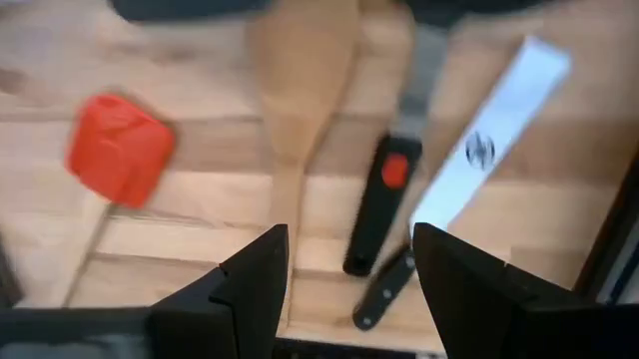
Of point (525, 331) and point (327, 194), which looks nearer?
point (525, 331)

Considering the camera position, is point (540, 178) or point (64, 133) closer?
point (540, 178)

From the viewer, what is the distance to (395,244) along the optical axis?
0.25m

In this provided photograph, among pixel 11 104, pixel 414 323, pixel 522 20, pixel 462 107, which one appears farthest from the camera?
pixel 414 323

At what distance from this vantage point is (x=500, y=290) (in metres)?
0.06

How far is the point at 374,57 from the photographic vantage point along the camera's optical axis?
185mm

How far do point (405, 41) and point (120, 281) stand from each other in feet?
1.11

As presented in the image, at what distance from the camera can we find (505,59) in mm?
177

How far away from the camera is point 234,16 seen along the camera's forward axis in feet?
0.60

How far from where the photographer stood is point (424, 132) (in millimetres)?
204

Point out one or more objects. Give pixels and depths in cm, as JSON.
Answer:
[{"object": "wooden spatula", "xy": [299, 90], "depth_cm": 19.8}, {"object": "knife", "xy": [479, 150], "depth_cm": 20.2}]

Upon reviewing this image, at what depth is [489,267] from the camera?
72mm

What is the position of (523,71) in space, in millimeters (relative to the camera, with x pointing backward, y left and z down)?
(-176, -109, -59)

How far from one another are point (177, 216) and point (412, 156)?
196 mm

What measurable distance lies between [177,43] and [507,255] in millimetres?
277

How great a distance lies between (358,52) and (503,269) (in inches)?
5.81

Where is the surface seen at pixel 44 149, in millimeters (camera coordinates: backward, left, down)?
(-250, 219, -24)

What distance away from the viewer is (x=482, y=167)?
209 mm
